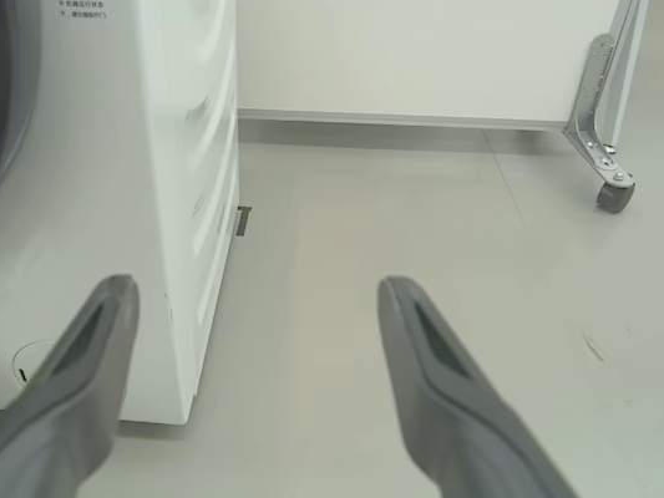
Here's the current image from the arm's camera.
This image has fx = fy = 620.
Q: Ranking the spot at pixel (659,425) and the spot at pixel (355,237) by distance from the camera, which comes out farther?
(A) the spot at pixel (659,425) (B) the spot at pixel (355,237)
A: B
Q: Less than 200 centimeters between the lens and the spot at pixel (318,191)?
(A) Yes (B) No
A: A
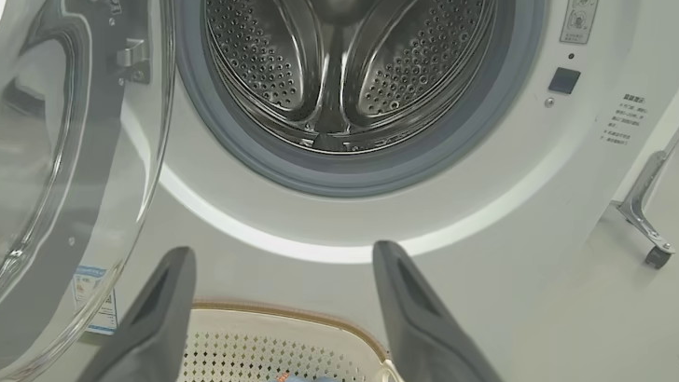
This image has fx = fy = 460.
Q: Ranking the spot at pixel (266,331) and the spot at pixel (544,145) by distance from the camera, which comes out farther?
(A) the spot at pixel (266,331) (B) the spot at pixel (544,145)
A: A
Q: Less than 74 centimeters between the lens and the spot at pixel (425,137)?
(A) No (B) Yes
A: B
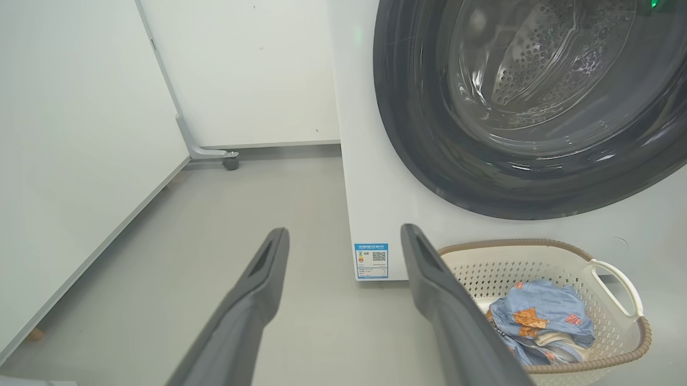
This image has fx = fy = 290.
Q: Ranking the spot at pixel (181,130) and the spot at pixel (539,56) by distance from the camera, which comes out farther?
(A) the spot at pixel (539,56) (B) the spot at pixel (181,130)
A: B
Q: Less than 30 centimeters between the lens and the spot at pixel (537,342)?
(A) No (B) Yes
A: A
